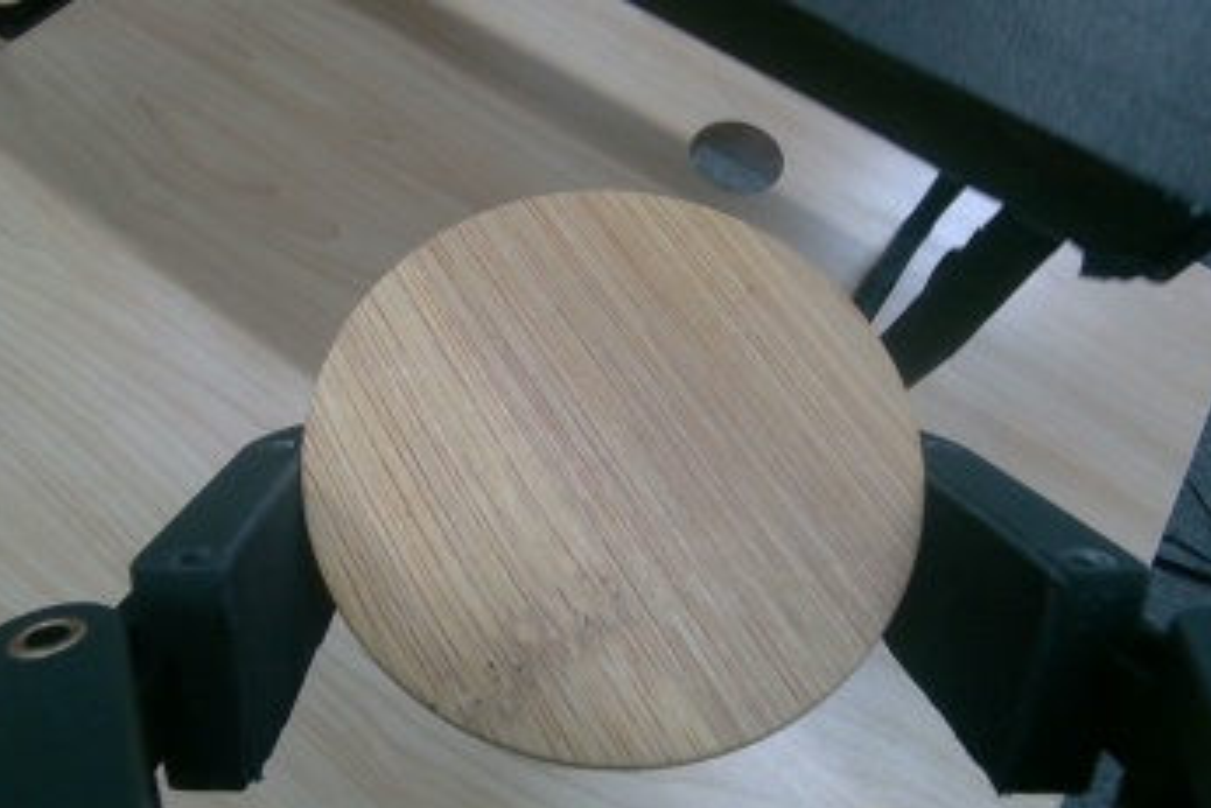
The round bamboo lid at x=617, y=463: how wide? Tell me briefly.
Answer: Best guess: 6.6 centimetres.
